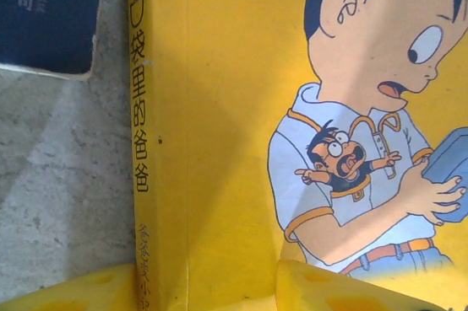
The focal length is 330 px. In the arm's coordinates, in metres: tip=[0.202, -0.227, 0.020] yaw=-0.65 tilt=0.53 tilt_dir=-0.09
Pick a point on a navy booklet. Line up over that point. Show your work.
Navy booklet: pixel (13, 3)
Spot straight below the gripper: (206, 280)
Gap right in the picture ≈ -0.041 m
Gap up in the picture ≈ 0.067 m
Picture right, in the arm's axes = (cos(yaw), sin(yaw)) = (cos(-0.65), sin(-0.65)) = (0.796, -0.605)
Picture up, in the arm's axes = (-sin(yaw), cos(yaw)) = (0.605, 0.796)
Move = gap right × picture right + gap up × picture up = -0.041 × (0.796, -0.605) + 0.067 × (0.605, 0.796) = (0.008, 0.078) m
New position = tip + move = (0.202, -0.227) + (0.008, 0.078) = (0.210, -0.149) m
Distance to move = √(0.008² + 0.078²) = 0.078 m
Lined up before the move (within 0.02 m)? 0.078 ≥ 0.02, so no
